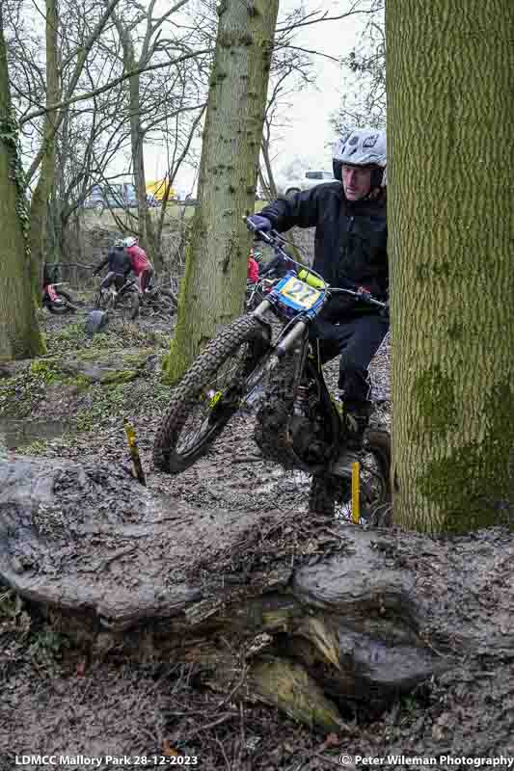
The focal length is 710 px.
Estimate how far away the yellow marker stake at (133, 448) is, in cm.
394.3
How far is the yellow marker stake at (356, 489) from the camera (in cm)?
396.9
